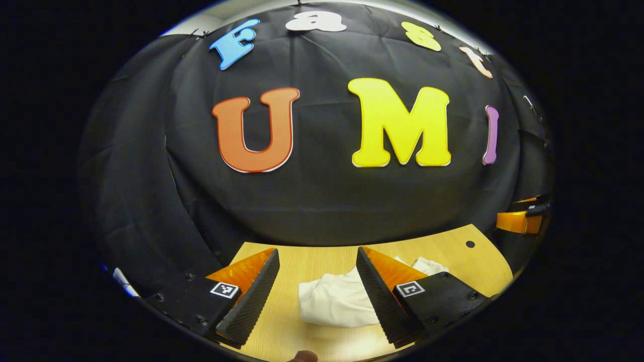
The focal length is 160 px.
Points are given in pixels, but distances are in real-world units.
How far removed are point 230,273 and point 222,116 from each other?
61.6 centimetres

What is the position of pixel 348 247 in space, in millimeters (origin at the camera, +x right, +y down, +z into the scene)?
(125, 302, 640)

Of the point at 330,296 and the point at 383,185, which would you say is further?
the point at 383,185

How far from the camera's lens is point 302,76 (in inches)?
17.08

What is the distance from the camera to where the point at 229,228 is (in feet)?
2.135

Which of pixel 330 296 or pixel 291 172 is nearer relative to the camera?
pixel 330 296

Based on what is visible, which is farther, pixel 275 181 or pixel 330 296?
pixel 275 181

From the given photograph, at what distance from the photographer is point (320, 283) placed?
1.470 ft

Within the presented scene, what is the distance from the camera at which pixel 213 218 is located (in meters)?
0.603

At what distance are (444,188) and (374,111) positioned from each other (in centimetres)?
46.7

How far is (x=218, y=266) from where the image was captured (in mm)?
619

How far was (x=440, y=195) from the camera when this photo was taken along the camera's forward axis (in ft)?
1.813

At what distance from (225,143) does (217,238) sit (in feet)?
1.641

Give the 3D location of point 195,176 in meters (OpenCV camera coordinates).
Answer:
(-0.504, -0.045, 0.508)

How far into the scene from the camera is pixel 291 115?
479mm

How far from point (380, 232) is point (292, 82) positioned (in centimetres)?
73.1

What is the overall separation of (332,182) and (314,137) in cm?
18.6

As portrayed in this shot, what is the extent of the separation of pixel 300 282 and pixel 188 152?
69.4 centimetres

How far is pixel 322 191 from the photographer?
0.560 m

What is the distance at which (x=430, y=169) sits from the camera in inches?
20.25

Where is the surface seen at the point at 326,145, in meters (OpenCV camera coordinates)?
(0.021, -0.150, 0.509)
